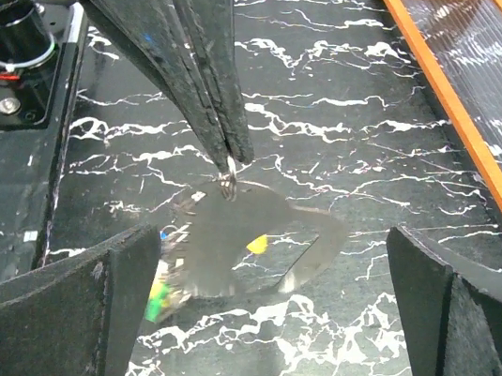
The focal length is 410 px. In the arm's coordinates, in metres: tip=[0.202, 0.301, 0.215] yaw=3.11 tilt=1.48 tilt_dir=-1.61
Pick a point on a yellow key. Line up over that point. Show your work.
Yellow key: at (257, 245)
Going straight down, the gripper lands at: (249, 351)
Offset right in the picture ≈ 0.002 m
Offset up in the picture ≈ 0.089 m
Picture right, in the arm's axes = (cos(yaw), sin(yaw)) = (cos(3.11), sin(3.11)) = (-1.000, 0.032)
Picture up, in the arm's axes = (-sin(yaw), cos(yaw)) = (-0.032, -1.000)
Move = offset right × picture right + offset up × picture up = 0.002 × (-1.000, 0.032) + 0.089 × (-0.032, -1.000) = (-0.005, -0.089) m
New position = tip + move = (0.202, 0.301) + (-0.005, -0.089) = (0.197, 0.212) m
Distance to move = √((-0.005)² + (-0.089)²) = 0.089 m
Lined up before the move (within 0.02 m)? 0.089 ≥ 0.02, so no
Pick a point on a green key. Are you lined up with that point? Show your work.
Green key: at (160, 303)
Going straight down, the gripper lands at: (249, 351)
Offset right in the picture ≈ -0.072 m
Offset up in the picture ≈ 0.035 m
Picture right, in the arm's axes = (cos(yaw), sin(yaw)) = (cos(3.11), sin(3.11)) = (-1.000, 0.032)
Picture up, in the arm's axes = (-sin(yaw), cos(yaw)) = (-0.032, -1.000)
Move = offset right × picture right + offset up × picture up = -0.072 × (-1.000, 0.032) + 0.035 × (-0.032, -1.000) = (0.071, -0.037) m
New position = tip + move = (0.202, 0.301) + (0.071, -0.037) = (0.273, 0.264) m
Distance to move = √(0.071² + (-0.037)²) = 0.080 m
Lined up (within 0.02 m)? 0.080 ≥ 0.02, so no
